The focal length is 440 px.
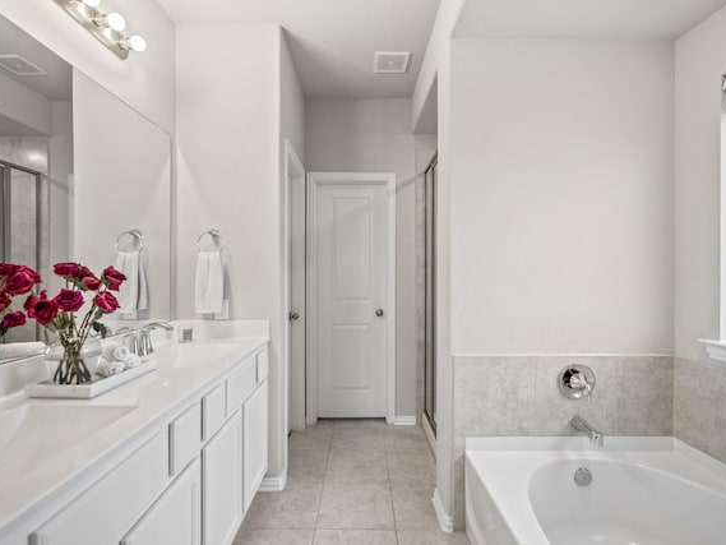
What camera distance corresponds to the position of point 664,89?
201 centimetres

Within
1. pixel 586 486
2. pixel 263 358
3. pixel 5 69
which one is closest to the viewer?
pixel 5 69

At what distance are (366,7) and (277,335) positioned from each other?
6.00 ft

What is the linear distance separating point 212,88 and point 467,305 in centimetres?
182

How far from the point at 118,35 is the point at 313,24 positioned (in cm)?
105

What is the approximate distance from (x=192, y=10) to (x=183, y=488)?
230cm

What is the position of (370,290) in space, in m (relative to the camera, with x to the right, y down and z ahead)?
(0.06, 0.14, 3.54)

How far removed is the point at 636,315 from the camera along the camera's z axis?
2.02m

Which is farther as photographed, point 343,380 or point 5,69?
point 343,380

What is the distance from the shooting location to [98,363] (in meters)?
1.55

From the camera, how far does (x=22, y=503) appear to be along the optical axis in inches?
28.6

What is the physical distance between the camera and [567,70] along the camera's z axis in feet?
6.58

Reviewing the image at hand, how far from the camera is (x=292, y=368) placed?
3376 millimetres

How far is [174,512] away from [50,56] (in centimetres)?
159

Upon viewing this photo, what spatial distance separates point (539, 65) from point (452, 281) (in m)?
1.07

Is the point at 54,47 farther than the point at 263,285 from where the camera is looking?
No

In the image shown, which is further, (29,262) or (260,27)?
(260,27)

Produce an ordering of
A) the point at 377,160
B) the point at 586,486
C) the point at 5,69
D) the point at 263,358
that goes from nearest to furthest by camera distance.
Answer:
the point at 5,69
the point at 586,486
the point at 263,358
the point at 377,160

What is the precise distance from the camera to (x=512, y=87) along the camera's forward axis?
2.00 meters

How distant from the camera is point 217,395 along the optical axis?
1647 mm

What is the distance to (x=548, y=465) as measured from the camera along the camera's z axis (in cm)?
186

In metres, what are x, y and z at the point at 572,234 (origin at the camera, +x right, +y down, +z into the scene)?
(0.96, -0.18, 2.01)

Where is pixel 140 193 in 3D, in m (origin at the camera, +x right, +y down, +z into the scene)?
(-1.06, -0.38, 2.10)
